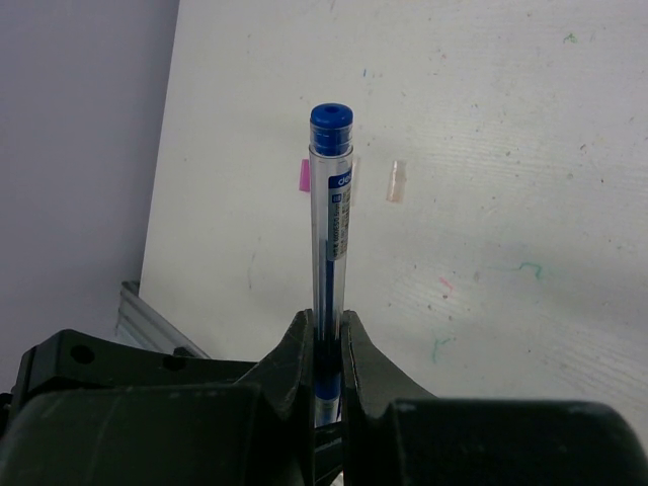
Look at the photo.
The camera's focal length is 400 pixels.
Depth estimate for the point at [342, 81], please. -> 36.5 centimetres from the camera.
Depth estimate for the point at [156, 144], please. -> 62.3 centimetres from the camera.
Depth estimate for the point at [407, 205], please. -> 32.1 centimetres from the camera.
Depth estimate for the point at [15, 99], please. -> 48.5 centimetres from the camera.
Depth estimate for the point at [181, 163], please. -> 54.8 centimetres from the camera.
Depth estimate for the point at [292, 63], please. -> 40.7 centimetres from the camera.
